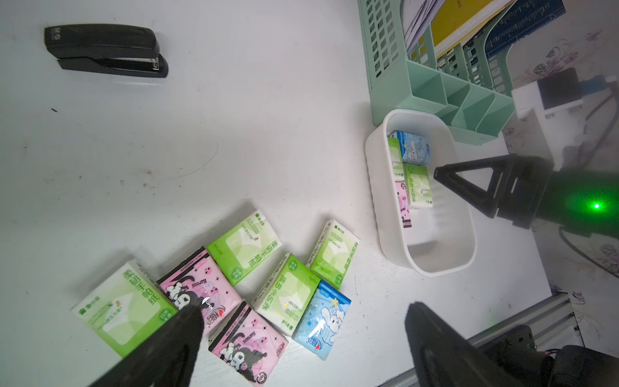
Do you know how far the fingertips are from the black stapler near [108, 49]?
=> 12.8 inches
Do you know how far the fingertips are from the shallow white plastic storage box near [435, 247]?
=> 14.8 inches
Do you know how far the fingertips are from the light green pack near [250, 242]?
=> 7.0 inches
